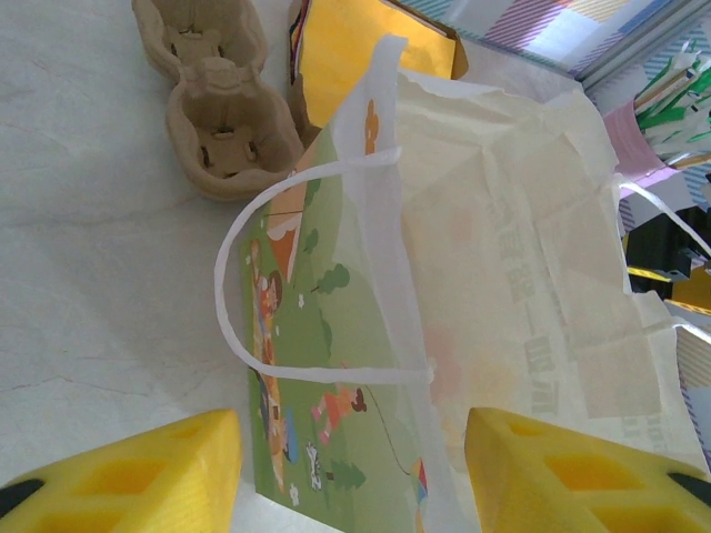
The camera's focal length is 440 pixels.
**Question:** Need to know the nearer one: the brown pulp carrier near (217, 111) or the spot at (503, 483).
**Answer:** the spot at (503, 483)

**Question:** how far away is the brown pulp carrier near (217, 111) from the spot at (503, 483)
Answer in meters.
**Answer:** around 0.38 metres

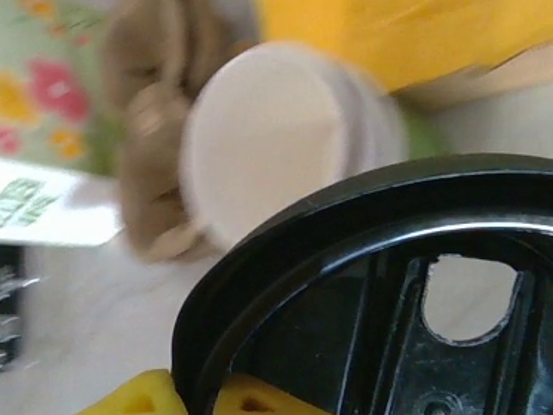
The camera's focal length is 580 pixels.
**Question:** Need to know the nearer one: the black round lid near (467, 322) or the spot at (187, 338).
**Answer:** the spot at (187, 338)

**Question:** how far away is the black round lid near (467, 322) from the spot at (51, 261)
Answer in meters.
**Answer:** around 0.44 metres

